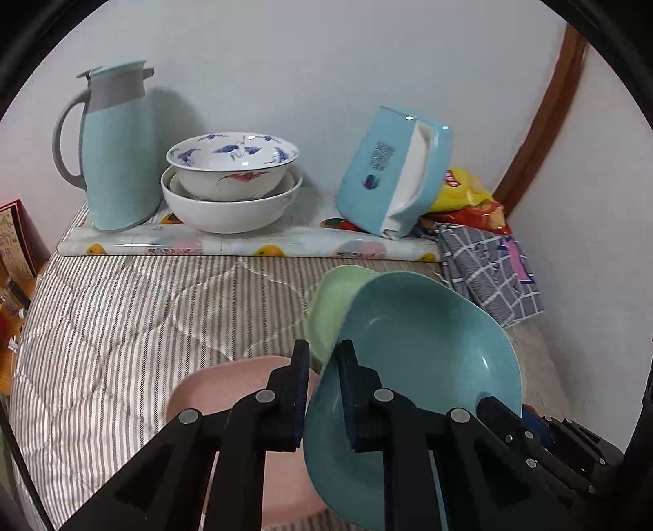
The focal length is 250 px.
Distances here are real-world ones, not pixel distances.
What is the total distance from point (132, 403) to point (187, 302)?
126mm

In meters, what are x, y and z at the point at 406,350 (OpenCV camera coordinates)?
(0.053, 0.042, 0.149)

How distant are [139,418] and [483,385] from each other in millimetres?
283

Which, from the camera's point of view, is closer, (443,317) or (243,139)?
(443,317)

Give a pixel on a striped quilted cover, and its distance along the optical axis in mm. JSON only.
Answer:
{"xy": [123, 327], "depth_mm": 203}

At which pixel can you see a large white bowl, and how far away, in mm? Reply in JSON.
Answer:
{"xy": [231, 208], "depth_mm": 245}

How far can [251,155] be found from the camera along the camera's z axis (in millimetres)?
353

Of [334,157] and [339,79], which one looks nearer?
[339,79]

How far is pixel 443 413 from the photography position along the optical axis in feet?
0.436

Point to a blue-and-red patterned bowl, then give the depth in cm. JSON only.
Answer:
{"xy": [233, 163], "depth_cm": 35.0}

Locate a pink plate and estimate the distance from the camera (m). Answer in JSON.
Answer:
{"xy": [229, 388], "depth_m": 0.194}

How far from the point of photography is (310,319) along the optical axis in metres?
0.271

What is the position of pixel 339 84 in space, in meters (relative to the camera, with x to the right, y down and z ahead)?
(0.028, -0.328, 0.316)

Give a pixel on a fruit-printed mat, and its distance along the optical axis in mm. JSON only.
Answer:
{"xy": [245, 247], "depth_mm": 294}

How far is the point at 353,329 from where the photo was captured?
0.142 meters

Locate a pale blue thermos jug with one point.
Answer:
[118,155]

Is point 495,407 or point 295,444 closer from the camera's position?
point 295,444

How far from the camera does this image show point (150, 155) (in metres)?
0.256

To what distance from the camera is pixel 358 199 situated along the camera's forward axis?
14.38 inches

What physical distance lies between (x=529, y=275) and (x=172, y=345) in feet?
2.057

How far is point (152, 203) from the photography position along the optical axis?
301 millimetres

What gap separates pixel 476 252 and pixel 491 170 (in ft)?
1.116

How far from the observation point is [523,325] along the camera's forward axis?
1.229 ft
